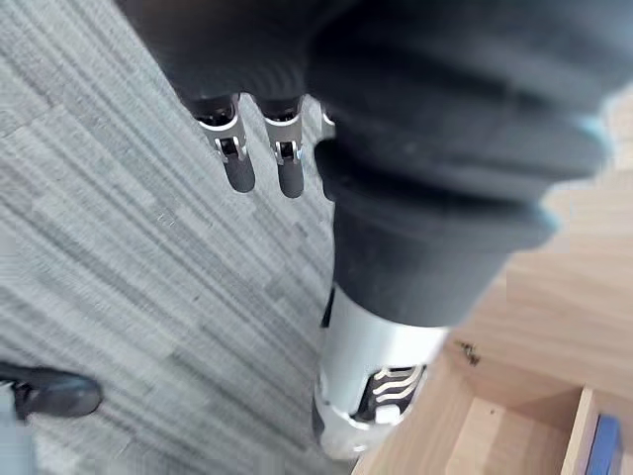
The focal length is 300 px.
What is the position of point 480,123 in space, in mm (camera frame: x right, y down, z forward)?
(20, -16, 40)

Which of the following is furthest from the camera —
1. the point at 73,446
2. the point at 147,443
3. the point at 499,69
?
the point at 147,443

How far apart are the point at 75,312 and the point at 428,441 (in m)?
1.009

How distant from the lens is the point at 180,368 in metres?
0.558

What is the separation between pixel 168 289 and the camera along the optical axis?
0.544 metres

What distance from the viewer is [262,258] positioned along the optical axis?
0.661m

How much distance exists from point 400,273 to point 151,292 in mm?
571

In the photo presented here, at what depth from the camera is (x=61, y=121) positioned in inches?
17.55

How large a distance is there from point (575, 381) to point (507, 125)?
0.946 meters

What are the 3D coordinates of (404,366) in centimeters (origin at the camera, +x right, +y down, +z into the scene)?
(2.1, 3.2, 8.1)

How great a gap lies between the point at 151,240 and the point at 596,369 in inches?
37.28

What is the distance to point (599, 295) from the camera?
1.837ft

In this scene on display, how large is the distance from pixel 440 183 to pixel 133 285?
58.1cm

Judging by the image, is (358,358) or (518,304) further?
(518,304)

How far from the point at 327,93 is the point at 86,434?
2.150ft

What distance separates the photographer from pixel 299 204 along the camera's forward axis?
0.719 meters

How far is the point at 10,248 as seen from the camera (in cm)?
41.6

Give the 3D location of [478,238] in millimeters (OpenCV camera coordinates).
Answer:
(26, -1, 52)

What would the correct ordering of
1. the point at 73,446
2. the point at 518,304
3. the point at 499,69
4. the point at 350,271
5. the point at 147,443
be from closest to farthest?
the point at 499,69, the point at 350,271, the point at 73,446, the point at 147,443, the point at 518,304

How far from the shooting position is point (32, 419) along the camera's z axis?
1.414 ft

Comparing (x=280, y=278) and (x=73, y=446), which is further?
(x=280, y=278)

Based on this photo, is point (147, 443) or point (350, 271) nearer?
point (350, 271)

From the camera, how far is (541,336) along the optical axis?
706mm
